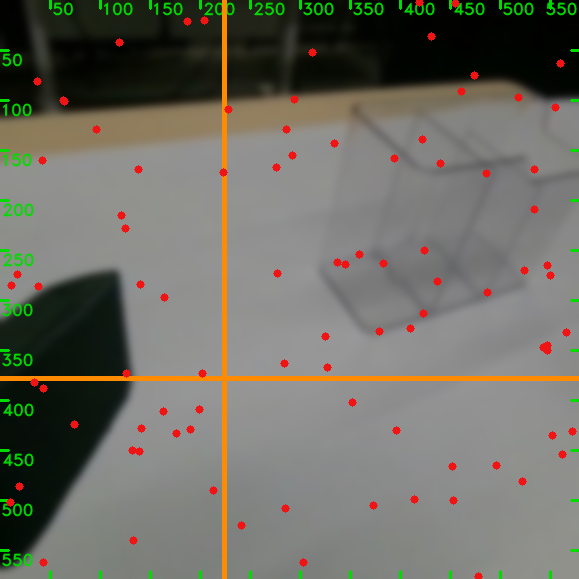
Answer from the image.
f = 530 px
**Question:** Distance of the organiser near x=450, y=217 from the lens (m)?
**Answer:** 0.239

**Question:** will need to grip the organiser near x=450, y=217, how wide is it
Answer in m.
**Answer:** 0.134

